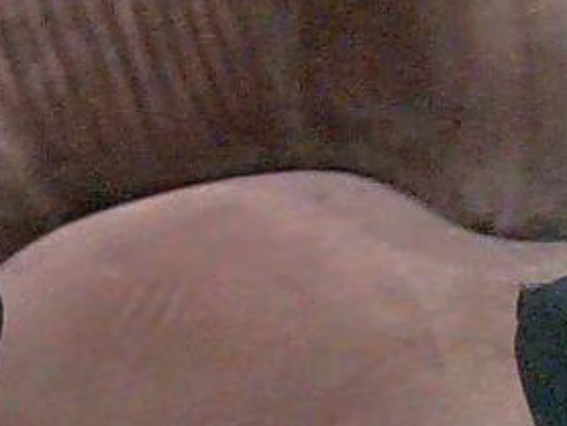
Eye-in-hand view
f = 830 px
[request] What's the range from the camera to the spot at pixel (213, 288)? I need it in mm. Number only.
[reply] 776
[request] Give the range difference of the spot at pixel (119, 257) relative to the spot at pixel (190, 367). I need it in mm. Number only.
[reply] 171
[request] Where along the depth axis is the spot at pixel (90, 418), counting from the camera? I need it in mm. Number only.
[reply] 666
